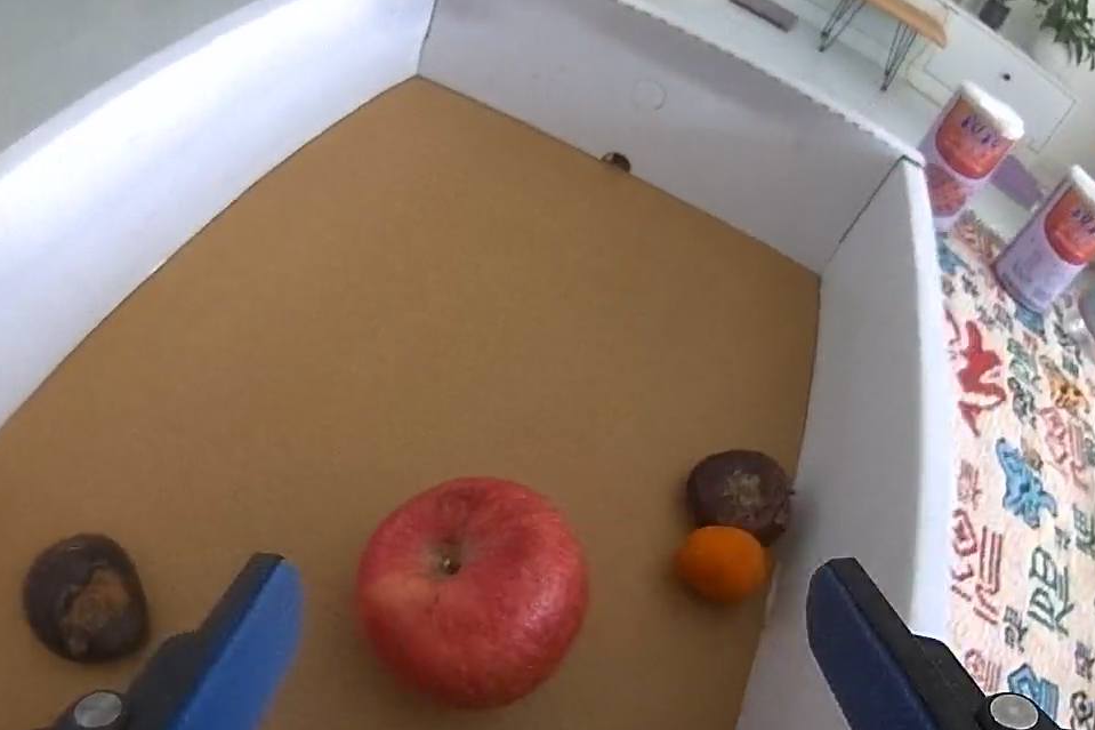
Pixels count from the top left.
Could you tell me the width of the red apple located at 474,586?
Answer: 2.5 inches
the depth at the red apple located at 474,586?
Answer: 7.1 inches
